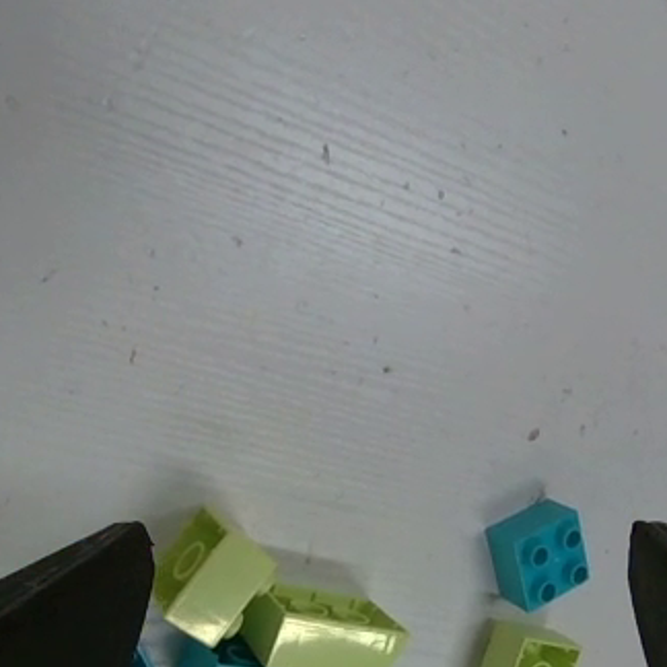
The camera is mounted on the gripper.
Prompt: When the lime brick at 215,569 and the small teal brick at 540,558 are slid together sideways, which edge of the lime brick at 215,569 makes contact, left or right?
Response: right

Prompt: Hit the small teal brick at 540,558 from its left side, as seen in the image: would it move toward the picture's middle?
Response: no

